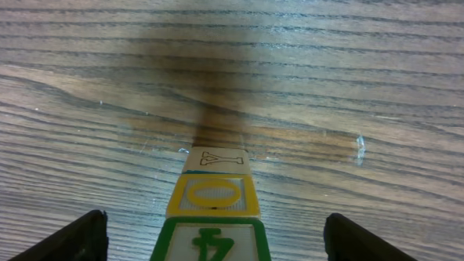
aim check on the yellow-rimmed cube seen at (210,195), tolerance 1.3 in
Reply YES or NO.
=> YES.
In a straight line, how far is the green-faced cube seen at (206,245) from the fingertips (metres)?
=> 0.028
